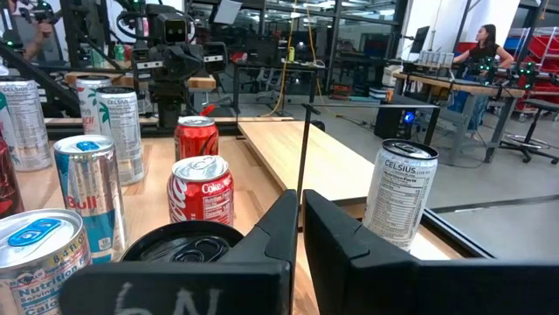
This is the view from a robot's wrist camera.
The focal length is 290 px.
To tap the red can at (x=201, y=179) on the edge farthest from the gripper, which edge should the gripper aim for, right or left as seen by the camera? left
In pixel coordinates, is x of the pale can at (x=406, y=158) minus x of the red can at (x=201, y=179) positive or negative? positive
